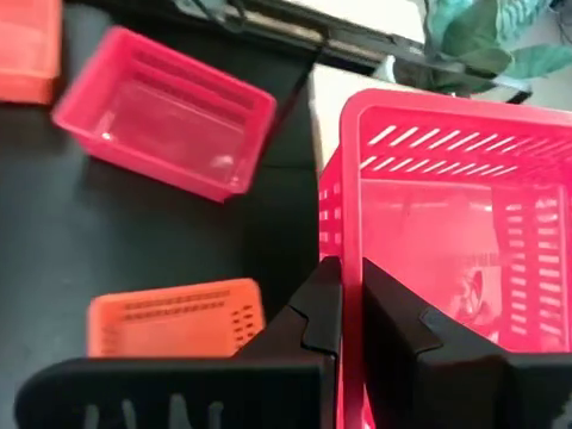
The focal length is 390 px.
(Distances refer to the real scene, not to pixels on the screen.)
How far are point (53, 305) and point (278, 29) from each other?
371 mm

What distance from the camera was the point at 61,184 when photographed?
1.104 feet

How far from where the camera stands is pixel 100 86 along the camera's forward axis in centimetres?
34.7

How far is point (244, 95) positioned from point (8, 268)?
23.7cm

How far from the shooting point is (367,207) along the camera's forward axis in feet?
0.574

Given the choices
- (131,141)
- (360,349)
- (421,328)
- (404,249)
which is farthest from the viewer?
(131,141)

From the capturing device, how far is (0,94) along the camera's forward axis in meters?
0.336

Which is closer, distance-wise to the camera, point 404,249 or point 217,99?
point 404,249

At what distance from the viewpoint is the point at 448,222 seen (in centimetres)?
18.4

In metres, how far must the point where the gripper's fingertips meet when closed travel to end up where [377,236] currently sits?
0.070

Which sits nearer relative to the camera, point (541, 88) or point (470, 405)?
point (470, 405)

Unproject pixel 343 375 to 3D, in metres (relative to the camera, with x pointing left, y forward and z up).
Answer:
(-0.013, 0.088, -0.037)

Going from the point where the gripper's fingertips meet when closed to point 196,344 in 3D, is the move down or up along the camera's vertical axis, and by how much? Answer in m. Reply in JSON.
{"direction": "down", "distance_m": 0.088}

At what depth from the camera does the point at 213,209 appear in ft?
1.224

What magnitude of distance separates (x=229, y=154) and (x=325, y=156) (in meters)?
0.160

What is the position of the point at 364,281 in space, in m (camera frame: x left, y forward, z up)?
(-0.018, 0.090, -0.016)

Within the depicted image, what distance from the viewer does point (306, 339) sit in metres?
0.063

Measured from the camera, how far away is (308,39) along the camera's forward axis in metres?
0.480

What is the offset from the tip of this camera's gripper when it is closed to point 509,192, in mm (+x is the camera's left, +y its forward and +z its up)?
(-97, 85, 30)

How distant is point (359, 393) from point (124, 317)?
0.819 ft

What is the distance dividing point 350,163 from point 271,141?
0.337 metres

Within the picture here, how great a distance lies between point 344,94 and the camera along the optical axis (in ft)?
0.926

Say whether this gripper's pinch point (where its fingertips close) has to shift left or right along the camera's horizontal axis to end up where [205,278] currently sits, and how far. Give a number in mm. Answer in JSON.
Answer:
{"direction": "left", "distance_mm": 89}

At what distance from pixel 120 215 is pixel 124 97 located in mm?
120

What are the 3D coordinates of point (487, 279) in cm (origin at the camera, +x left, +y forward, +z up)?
(-10.0, 18.5, -3.2)

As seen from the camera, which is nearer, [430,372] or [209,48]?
[430,372]

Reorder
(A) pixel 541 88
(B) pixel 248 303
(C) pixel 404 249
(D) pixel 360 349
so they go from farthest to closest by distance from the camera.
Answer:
(A) pixel 541 88, (B) pixel 248 303, (C) pixel 404 249, (D) pixel 360 349
